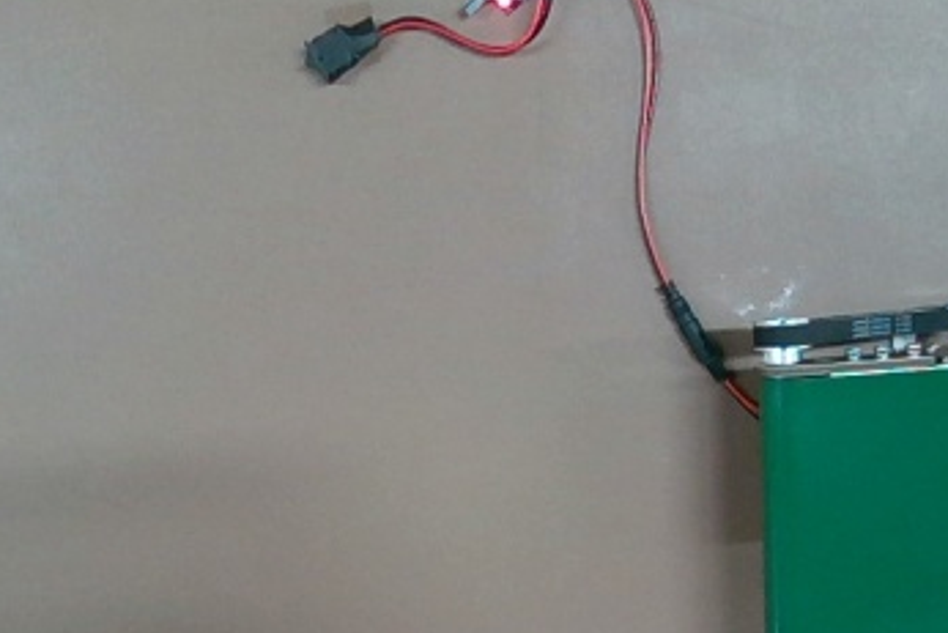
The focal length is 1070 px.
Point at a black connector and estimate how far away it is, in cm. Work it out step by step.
Location: (338, 50)
Endpoints: (308, 67), (376, 32)
Apparent size = √((376 − 308)² + (67 − 32)²) = 76 px
Physical size ≈ 3.8 cm
Distance = focal length × physical size ÷ apparent size = 1070 × 3.8 ÷ 76 = 53.5 cm
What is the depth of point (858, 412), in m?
0.505
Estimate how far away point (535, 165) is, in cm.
54.9
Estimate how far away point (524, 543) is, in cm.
59.1
